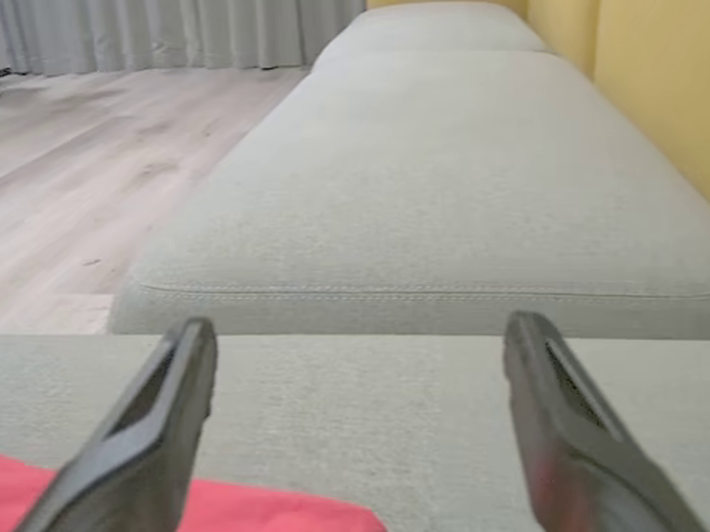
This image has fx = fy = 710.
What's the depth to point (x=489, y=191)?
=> 65.1 centimeters
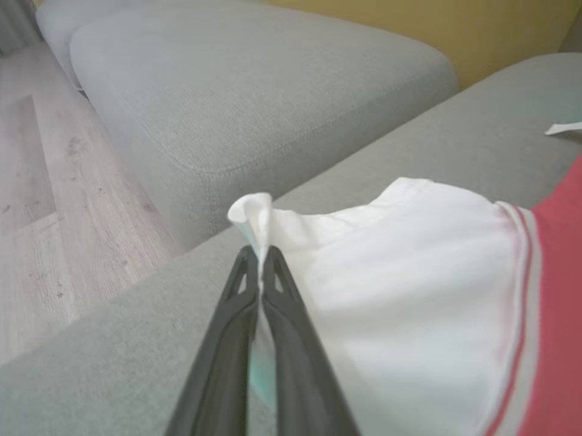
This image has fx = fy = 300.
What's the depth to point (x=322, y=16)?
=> 71.4 centimeters
